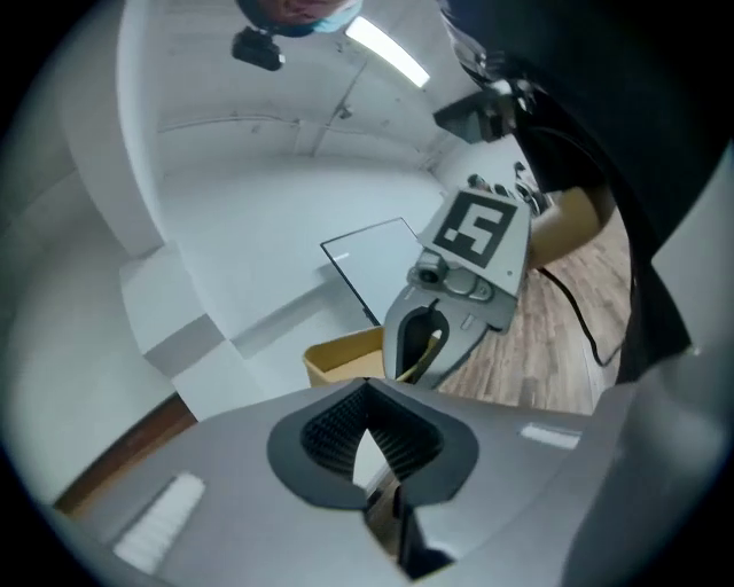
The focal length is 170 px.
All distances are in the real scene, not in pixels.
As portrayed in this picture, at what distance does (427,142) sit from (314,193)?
115.61 inches

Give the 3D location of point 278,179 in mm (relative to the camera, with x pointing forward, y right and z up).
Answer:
(1403, -862, 1101)

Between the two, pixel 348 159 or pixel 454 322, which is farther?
pixel 348 159

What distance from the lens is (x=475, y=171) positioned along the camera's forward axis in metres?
3.206

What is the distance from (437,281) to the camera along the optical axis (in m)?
0.140

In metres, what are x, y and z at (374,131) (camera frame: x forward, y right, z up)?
(1.992, 0.116, 2.367)

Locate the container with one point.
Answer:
(343, 355)

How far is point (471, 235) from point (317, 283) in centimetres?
120.8

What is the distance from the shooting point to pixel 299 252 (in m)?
1.257

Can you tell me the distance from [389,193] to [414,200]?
0.633m

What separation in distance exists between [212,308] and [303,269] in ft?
2.137

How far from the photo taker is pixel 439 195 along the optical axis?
3652mm

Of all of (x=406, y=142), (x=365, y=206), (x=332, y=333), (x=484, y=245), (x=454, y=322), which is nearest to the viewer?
(x=484, y=245)

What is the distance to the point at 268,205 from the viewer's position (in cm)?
125.6

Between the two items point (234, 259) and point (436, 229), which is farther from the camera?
point (234, 259)

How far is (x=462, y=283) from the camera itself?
0.415 feet

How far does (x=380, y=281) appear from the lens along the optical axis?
1.343 metres

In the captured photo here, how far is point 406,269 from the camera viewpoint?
157.1cm
